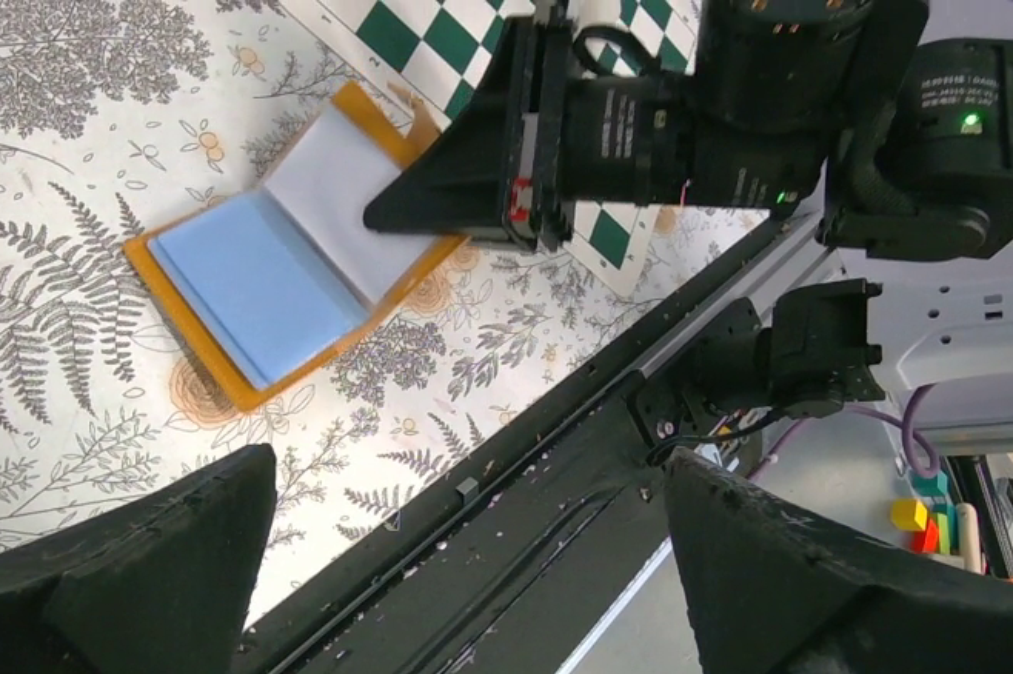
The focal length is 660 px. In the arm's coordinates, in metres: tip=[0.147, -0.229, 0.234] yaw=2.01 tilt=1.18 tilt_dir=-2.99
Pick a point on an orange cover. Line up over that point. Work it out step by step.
Orange cover: pixel (350, 99)
Going straight down, the gripper lands at: (209, 493)
Offset right in the picture ≈ 0.039 m
Offset up in the picture ≈ 0.206 m
Picture right, in the arm's axes = (cos(yaw), sin(yaw)) = (cos(2.01), sin(2.01)) = (-0.425, 0.905)
Picture up, in the arm's axes = (-sin(yaw), cos(yaw)) = (-0.905, -0.425)
Move = offset right × picture right + offset up × picture up = 0.039 × (-0.425, 0.905) + 0.206 × (-0.905, -0.425) = (-0.203, -0.052) m
Target = tip + move = (0.147, -0.229) + (-0.203, -0.052) = (-0.056, -0.281) m
Length of the move = √((-0.203)² + (-0.052)²) = 0.210 m
Lined up already (within 0.02 m)? 0.210 ≥ 0.02, so no
